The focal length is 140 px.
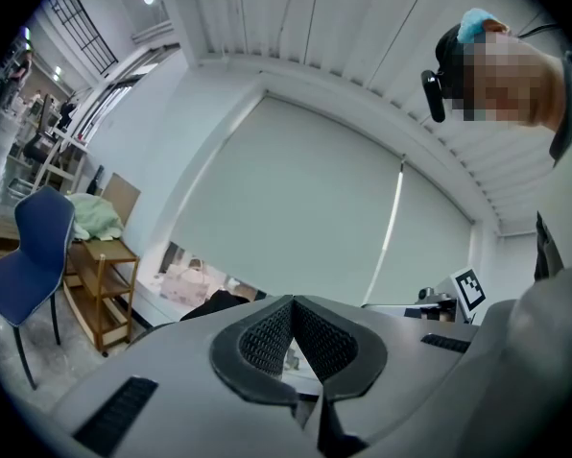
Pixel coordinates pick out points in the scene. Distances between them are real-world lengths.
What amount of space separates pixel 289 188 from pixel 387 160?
1.10m

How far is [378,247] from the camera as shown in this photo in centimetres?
112.8

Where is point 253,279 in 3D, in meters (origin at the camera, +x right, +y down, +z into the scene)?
(-0.242, 0.385, 1.057)

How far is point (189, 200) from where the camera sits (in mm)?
1110

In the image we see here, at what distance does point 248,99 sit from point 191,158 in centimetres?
84.7

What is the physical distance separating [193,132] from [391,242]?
200.0cm

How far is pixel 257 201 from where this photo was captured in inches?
44.53

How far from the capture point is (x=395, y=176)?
1.22m

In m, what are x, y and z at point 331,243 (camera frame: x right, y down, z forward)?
(0.359, 0.115, 1.114)

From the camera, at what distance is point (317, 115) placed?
4.160 ft

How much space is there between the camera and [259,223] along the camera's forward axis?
1110 mm

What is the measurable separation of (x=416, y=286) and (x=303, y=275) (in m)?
1.19

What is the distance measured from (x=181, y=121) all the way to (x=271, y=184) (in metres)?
1.07

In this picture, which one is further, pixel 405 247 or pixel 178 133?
pixel 405 247

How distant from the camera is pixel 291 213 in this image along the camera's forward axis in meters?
1.13

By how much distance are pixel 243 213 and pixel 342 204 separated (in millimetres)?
811

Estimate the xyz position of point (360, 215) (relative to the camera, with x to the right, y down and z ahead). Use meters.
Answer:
(0.633, -0.112, 1.152)

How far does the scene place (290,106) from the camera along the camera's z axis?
1.27 meters

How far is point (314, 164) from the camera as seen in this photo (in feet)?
3.90
